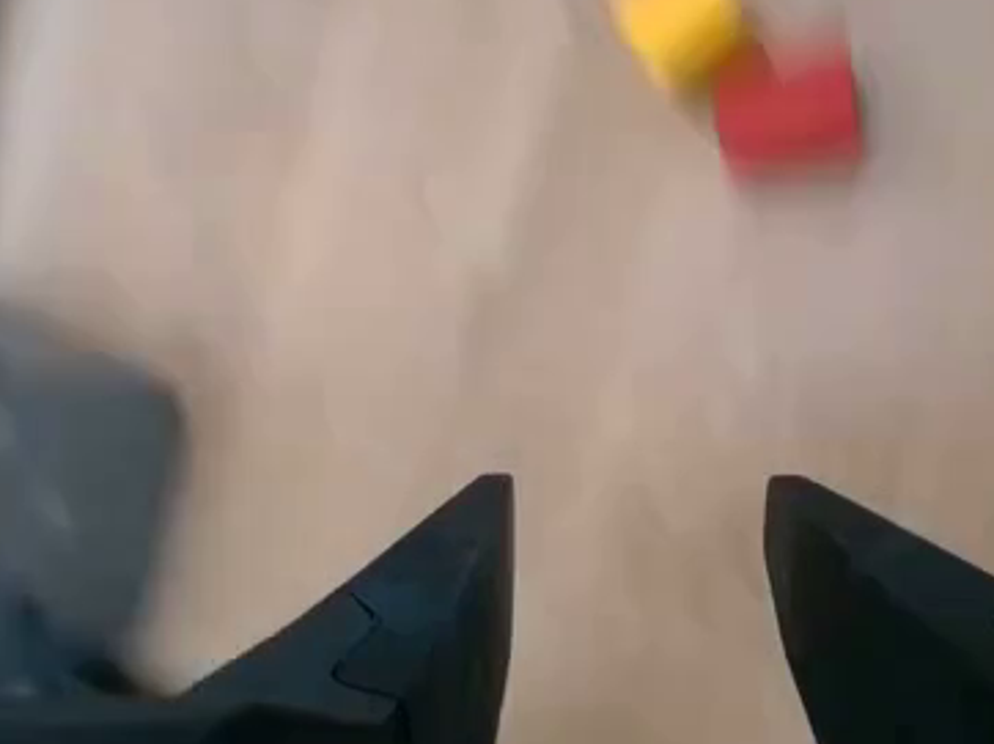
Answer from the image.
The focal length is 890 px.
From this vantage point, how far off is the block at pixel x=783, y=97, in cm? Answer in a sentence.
I'd say 24.6 centimeters.
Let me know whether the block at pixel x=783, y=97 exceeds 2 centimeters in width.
yes
